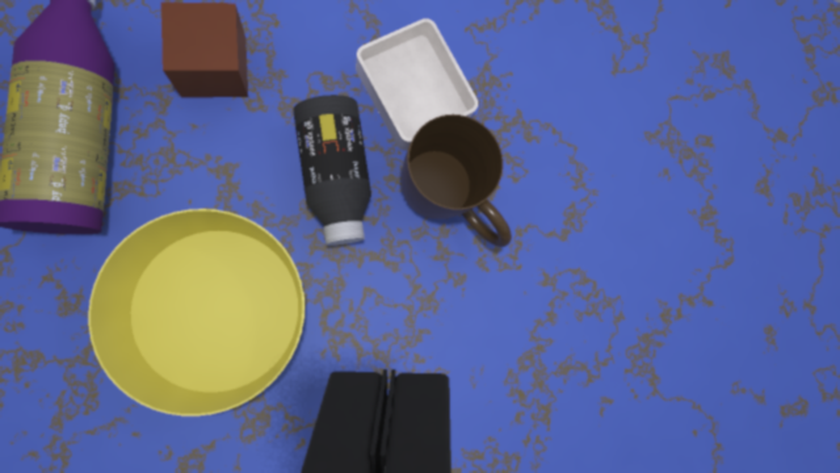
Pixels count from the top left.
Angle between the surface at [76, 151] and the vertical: 45°
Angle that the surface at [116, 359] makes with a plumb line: 4°
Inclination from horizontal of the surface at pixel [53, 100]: 15°
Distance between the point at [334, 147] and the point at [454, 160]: 4.5 inches
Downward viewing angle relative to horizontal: 78°
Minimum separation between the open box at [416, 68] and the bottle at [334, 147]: 0.7 inches
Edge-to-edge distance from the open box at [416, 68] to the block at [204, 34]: 3.5 inches
